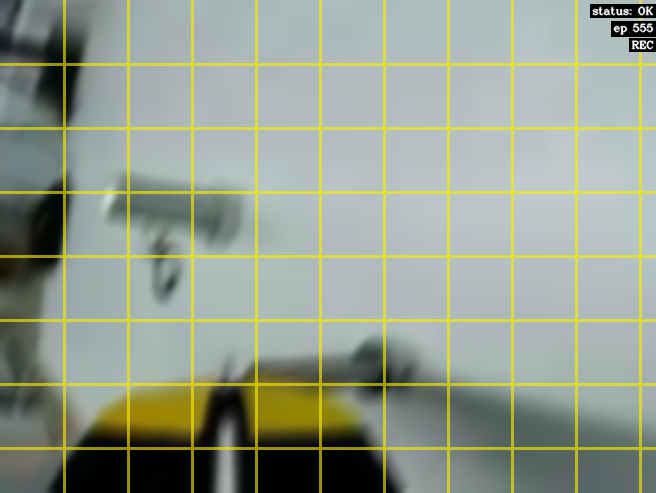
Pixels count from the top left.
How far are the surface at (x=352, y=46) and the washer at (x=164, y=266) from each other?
about 7.6 in
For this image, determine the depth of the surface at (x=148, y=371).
about 12.9 in
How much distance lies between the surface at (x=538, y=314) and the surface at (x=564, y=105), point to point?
about 2.4 in
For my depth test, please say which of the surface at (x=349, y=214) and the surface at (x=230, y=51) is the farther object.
the surface at (x=230, y=51)
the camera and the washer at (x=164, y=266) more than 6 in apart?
yes
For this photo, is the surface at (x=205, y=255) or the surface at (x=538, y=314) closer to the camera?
the surface at (x=538, y=314)
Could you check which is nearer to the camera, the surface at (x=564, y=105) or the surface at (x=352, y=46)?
the surface at (x=564, y=105)
